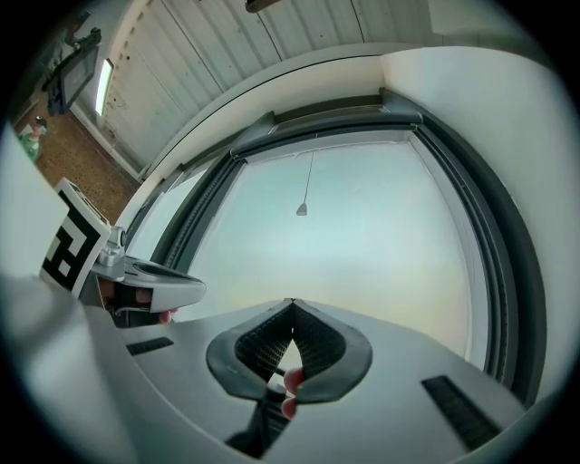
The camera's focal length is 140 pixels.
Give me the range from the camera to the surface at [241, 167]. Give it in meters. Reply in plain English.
0.640 meters.
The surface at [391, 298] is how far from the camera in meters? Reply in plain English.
0.198 meters.
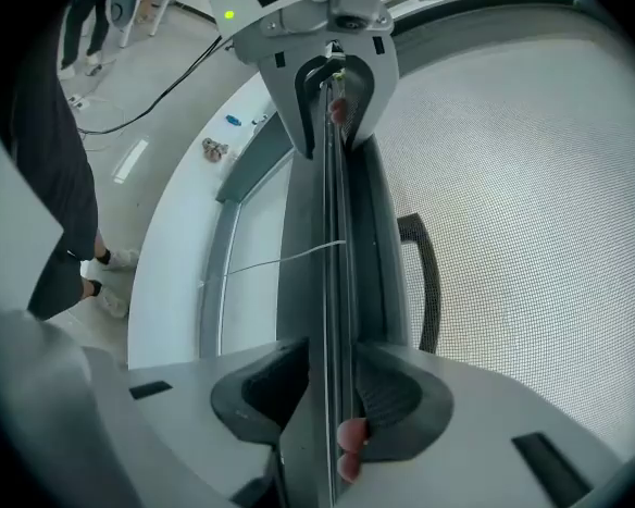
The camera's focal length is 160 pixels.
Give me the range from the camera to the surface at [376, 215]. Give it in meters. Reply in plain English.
0.117 meters.
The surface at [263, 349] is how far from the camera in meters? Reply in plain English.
0.081 meters.
